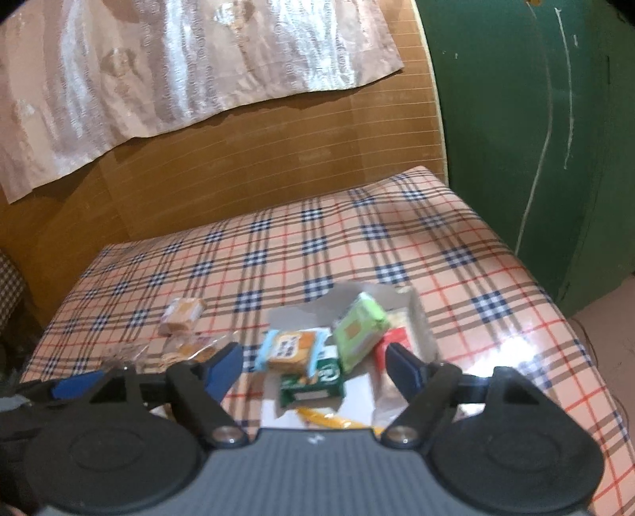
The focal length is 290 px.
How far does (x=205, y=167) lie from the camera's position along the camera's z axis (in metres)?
0.716

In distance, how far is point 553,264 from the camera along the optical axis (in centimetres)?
46.8

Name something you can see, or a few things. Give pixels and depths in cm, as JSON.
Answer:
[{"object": "white box", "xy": [419, 314], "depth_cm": 28.0}, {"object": "tabletop", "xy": [357, 246], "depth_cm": 43.7}, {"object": "yellow wrapper", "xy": [330, 421], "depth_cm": 21.0}]

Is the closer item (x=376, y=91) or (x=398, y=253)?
(x=398, y=253)

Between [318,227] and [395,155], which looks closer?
[318,227]

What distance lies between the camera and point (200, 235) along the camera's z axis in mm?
583

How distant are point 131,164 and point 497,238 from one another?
2.835 feet

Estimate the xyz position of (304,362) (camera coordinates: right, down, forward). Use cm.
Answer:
(-1.0, 7.5, 25.6)

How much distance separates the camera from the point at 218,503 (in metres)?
0.037

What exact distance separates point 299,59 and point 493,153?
1.718 feet

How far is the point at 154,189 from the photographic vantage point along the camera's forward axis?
71.4 centimetres

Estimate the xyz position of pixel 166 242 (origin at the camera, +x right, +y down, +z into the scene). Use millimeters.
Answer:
(-337, -80, 604)

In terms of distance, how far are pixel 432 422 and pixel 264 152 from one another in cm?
78.1

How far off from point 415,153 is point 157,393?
0.874 meters

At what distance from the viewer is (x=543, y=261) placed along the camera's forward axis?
1.609 feet

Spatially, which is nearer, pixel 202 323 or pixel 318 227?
pixel 202 323

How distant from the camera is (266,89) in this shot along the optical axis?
2.073ft

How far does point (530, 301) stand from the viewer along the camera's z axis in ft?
0.922
